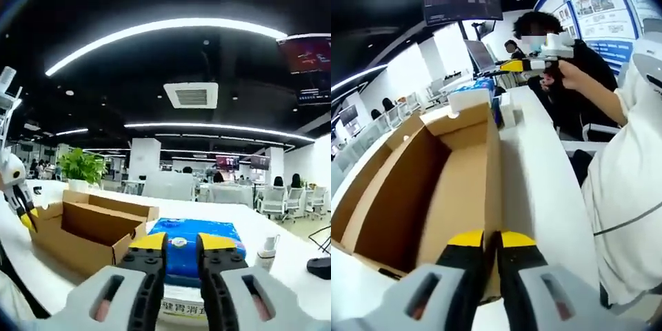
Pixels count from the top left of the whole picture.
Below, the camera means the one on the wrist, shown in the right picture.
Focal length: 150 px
- How far is the open shoe box at [422, 193] from me, looking through this camera? Tell me briefly.
- Roughly 23.0 centimeters.
- How much farther away does the small bottle at [507, 110] sit than the white table at [540, 179]? Tell me briefly.
- Something like 11.3 centimeters.
- How far does the camera sit from the white block at [467, 99]? Tell me briefly.
- It's roughly 29.8 centimeters from the lens.
- If you stretched a string from the open shoe box at [422, 193] straight to pixel [535, 230], how long would it be? Tell me briefly.
- ~19.3 centimeters
